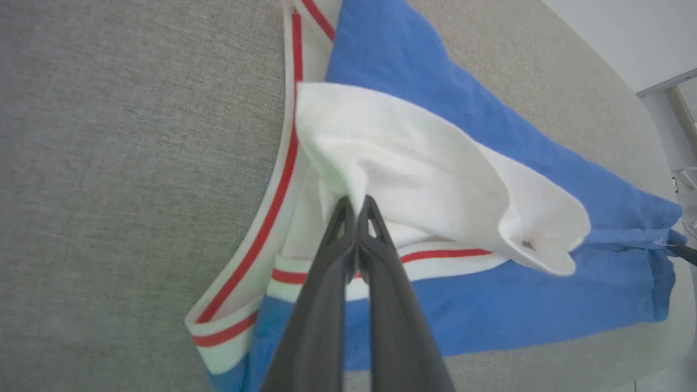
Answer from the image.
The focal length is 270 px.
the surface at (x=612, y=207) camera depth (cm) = 24.3
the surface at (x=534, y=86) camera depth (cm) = 24.0
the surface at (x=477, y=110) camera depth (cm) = 17.1
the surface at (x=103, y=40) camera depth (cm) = 10.4
